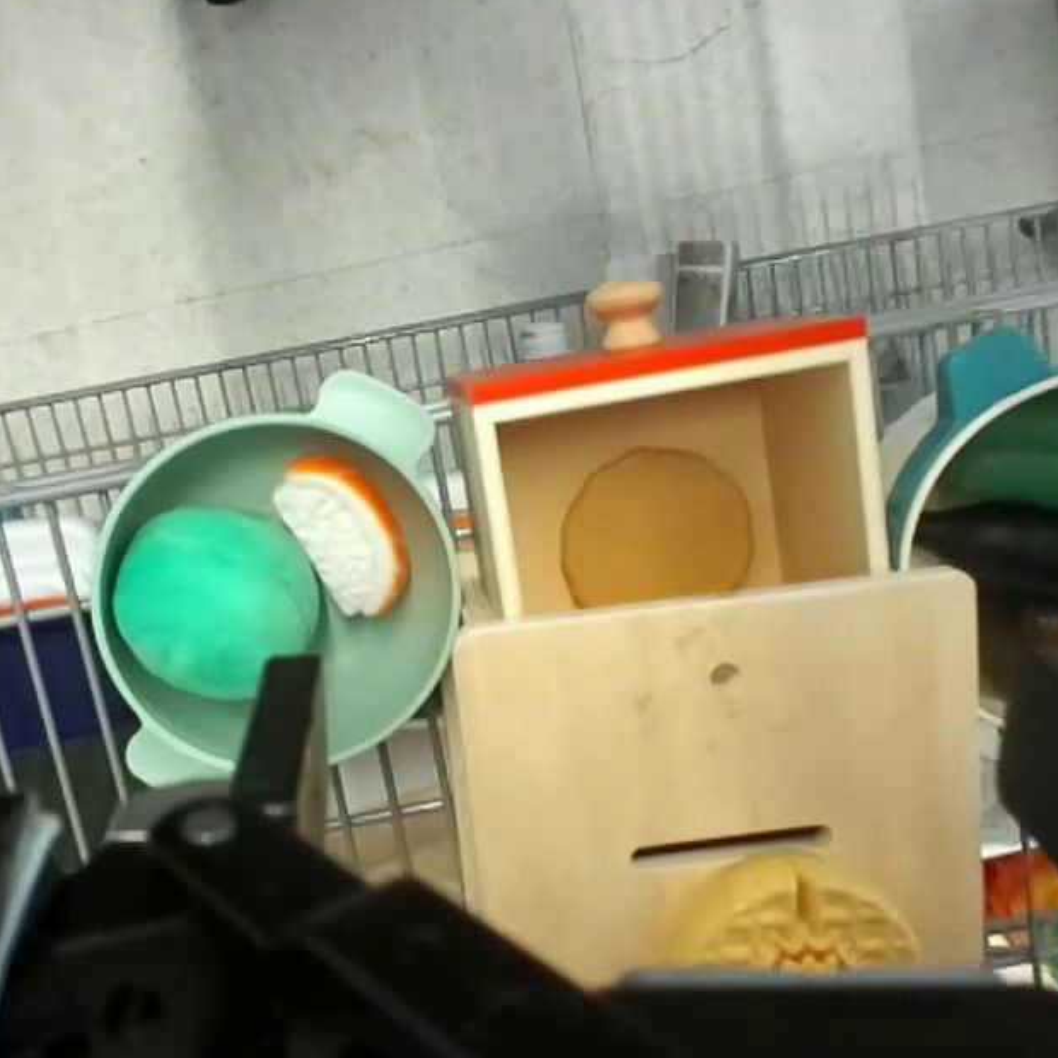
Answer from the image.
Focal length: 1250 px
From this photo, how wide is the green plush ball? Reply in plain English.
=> The estimated width of the green plush ball is 2.6 in.
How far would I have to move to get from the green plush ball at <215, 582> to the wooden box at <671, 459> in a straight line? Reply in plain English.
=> The green plush ball at <215, 582> and the wooden box at <671, 459> sit about 6.3 in from each other.
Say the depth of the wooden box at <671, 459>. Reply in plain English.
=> The z-distance from the camera to the wooden box at <671, 459> is 16.9 in.
